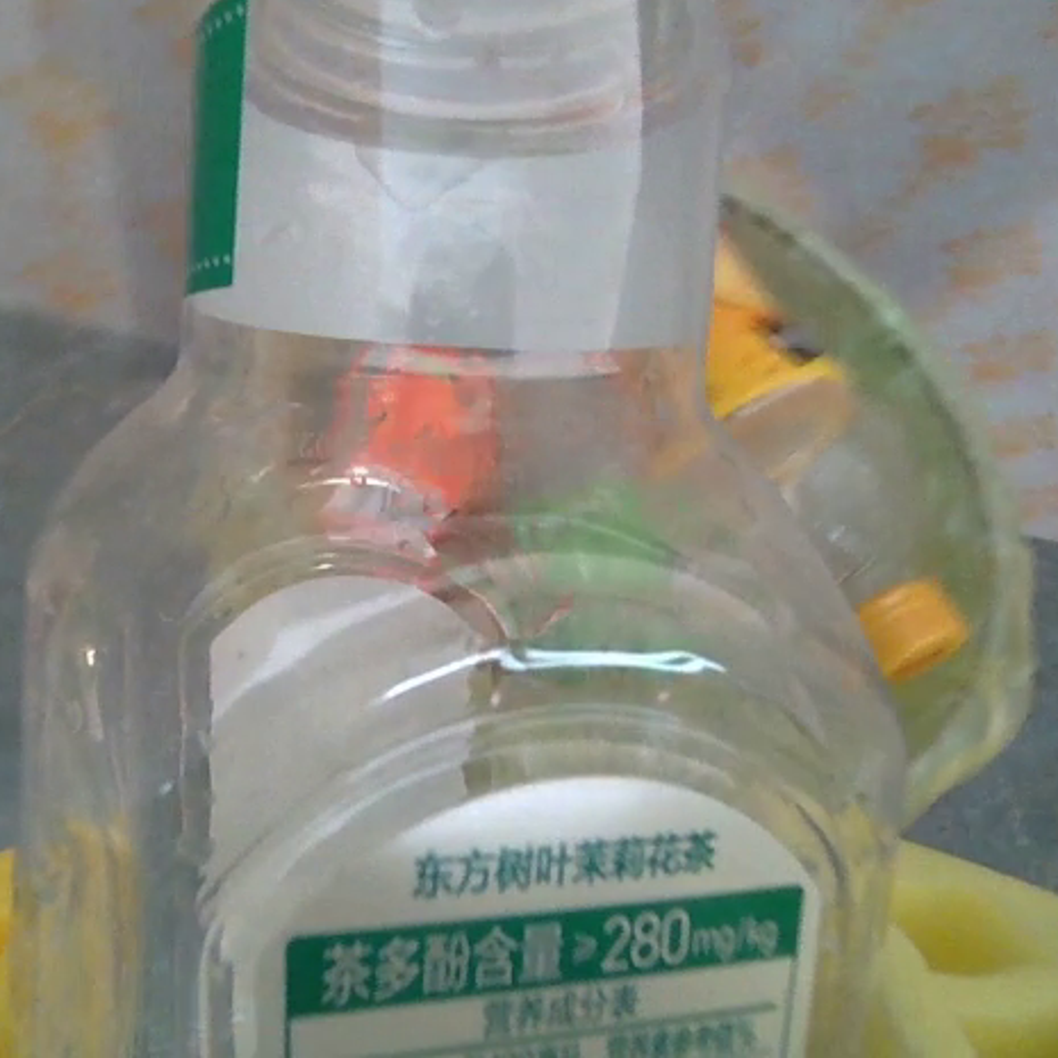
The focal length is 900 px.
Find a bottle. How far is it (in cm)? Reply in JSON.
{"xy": [840, 456], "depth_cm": 32.6}
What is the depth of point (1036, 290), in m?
0.51
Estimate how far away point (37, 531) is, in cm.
50.3
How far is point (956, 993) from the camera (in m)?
0.06
